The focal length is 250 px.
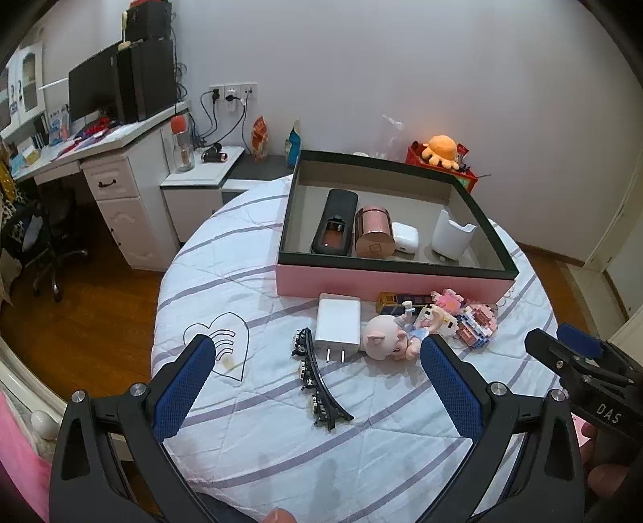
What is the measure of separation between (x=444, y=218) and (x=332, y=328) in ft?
0.665

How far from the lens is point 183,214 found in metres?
1.026

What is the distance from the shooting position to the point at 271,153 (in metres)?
1.186

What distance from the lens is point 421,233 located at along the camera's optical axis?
1.110 feet

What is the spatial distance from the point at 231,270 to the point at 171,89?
1.146 metres

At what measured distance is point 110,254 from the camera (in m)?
1.162

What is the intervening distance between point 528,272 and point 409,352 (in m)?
0.320

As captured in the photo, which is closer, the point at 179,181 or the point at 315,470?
the point at 315,470

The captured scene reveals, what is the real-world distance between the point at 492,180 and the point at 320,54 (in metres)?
1.183

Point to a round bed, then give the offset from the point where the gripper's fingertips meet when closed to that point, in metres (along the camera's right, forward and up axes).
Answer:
(281, 423), offset (-0.026, 0.036, -0.090)

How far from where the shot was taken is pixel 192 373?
83mm

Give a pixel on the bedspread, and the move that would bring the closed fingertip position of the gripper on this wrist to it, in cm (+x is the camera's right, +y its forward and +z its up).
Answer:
(281, 443), offset (-2.6, 2.4, -10.3)

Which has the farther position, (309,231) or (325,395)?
(309,231)

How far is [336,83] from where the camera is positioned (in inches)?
35.68

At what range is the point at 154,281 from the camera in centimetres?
108.1

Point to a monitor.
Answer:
(91,91)

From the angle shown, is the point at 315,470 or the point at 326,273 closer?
the point at 315,470

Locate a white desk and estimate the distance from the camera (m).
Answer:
[117,177], 0.686 m

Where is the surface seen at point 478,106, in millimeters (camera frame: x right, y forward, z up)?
(835, 865, 809)

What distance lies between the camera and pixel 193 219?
104.8 cm

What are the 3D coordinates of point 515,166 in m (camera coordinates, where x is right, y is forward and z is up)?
(1.224, 1.061, 0.600)
